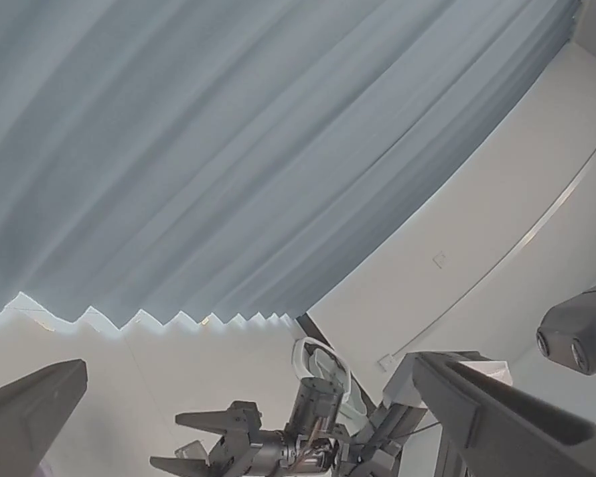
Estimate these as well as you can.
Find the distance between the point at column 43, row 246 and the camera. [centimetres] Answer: 57.4 centimetres
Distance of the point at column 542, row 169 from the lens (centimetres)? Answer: 190.6 centimetres
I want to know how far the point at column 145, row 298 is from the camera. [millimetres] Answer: 936 millimetres
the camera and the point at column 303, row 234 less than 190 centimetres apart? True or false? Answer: true
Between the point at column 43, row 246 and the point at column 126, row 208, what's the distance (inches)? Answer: 7.4 inches
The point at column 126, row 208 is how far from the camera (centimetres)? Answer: 66.6 centimetres
